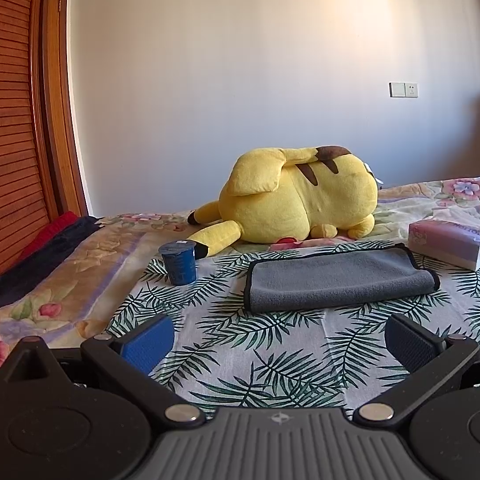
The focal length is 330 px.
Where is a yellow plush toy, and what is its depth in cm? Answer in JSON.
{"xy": [296, 199], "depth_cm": 75.2}
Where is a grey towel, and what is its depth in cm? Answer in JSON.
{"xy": [335, 276], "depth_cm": 52.8}
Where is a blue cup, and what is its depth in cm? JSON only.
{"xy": [178, 263], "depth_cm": 54.5}
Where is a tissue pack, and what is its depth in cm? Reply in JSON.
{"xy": [450, 241], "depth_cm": 53.7}
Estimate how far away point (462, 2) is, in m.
1.39
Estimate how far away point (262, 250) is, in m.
0.72
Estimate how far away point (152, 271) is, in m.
0.60
